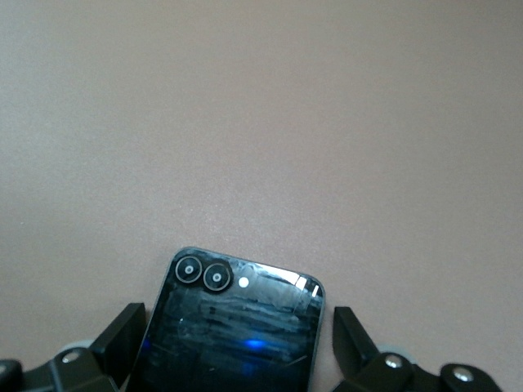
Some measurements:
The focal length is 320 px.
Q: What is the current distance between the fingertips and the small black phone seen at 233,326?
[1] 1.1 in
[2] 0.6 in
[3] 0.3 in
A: [1]
